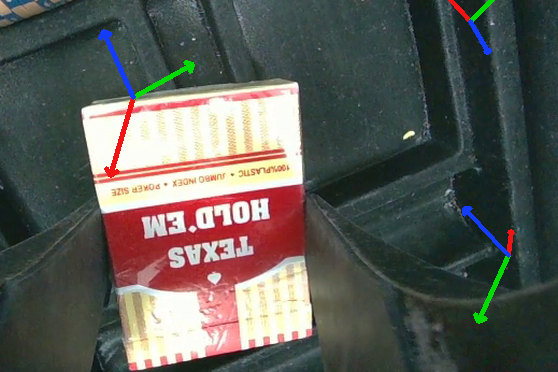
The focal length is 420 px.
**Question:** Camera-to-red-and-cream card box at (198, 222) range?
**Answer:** 5.2 inches.

